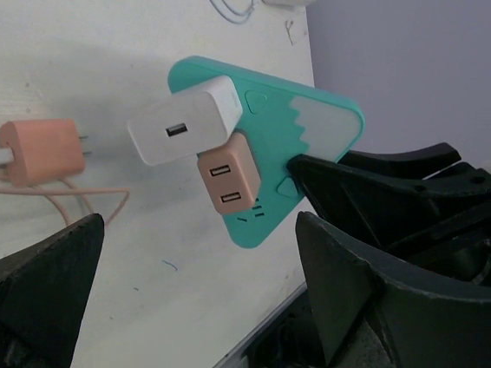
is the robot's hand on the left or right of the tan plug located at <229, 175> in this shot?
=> left
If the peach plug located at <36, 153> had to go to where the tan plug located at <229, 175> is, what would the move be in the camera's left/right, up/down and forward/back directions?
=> 12.3 centimeters to the right / 1.3 centimeters down / 2.3 centimeters back
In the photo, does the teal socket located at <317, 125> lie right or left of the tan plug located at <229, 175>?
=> right
